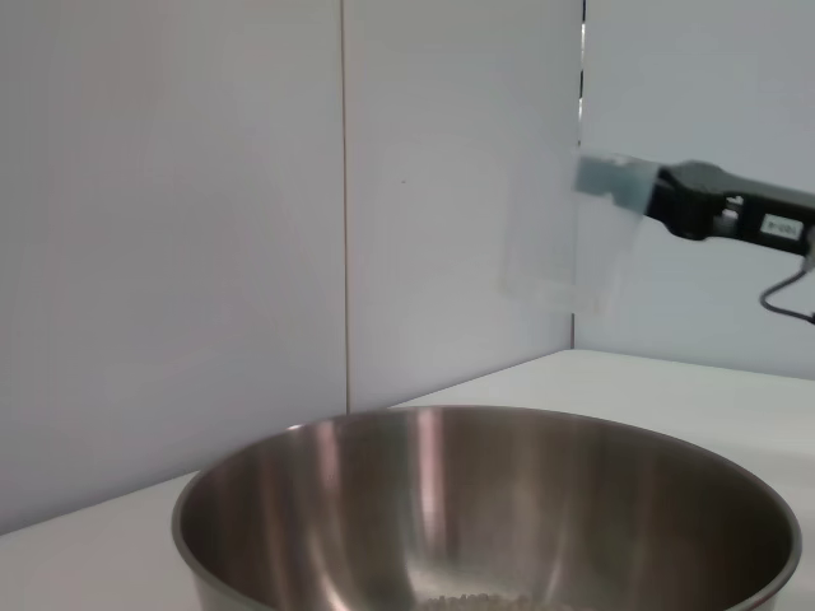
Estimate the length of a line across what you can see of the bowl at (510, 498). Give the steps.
Actual size ~ 20.2 cm
Edge pixels: (173, 508), (788, 508)
Apparent size = 788 - 173 = 615 px
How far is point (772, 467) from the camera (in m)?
0.553
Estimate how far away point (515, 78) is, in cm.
81.0
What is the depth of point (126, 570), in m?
0.418
